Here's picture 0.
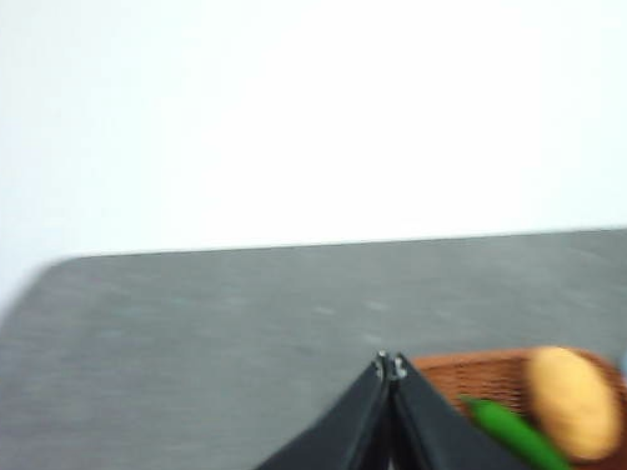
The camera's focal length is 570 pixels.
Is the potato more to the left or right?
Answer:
right
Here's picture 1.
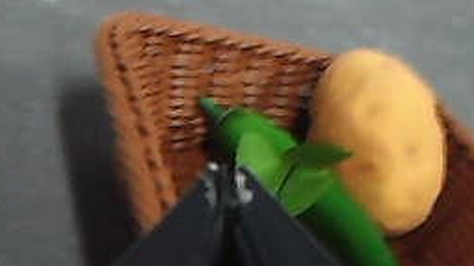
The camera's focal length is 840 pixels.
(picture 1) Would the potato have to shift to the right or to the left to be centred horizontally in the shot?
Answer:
left
